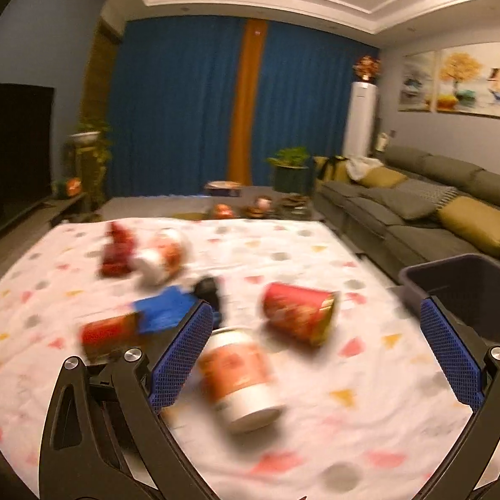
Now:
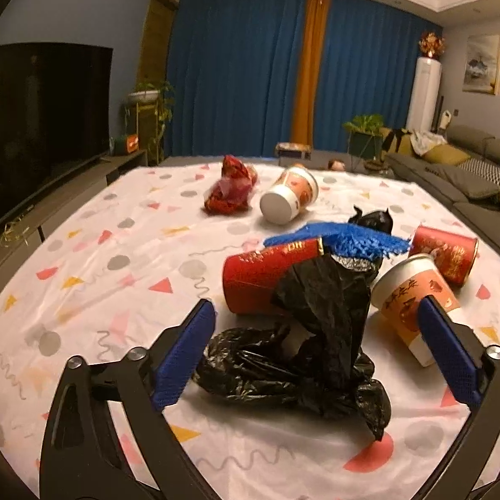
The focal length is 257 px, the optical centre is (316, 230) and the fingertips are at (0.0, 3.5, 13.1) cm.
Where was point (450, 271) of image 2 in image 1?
[296, 333]
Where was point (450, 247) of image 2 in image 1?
[296, 307]
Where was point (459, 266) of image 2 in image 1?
[307, 326]
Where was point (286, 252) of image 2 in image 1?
[110, 327]
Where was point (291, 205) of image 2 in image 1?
[158, 268]
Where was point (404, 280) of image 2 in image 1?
[204, 354]
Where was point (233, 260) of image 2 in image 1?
[84, 327]
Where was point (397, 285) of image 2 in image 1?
[201, 357]
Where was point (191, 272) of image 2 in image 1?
[74, 333]
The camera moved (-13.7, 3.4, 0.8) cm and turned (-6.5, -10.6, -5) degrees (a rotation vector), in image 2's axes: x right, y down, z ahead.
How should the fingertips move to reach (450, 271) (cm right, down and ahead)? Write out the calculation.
Match in image 1: (296, 333)
Lens distortion: too large to triangulate
Estimated depth ~ 27.4 cm
Right of the camera ~ 16.0 cm
Down from the camera ~ 4.9 cm
From the fingertips = (right, down, depth) - fingertips = (16.0, 4.9, 27.4) - (0.0, 3.5, 13.1) = (16.0, 1.4, 14.3) cm
Between the fingers? no
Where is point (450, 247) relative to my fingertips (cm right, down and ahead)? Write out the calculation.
Match in image 1: (296, 307)
Lens distortion: too large to triangulate
Estimated depth ~ 27.8 cm
Right of the camera ~ 16.2 cm
Down from the camera ~ 2.0 cm
From the fingertips = (right, down, depth) - fingertips = (16.2, 2.0, 27.8) - (0.0, 3.5, 13.1) = (16.2, -1.5, 14.7) cm
Between the fingers? no
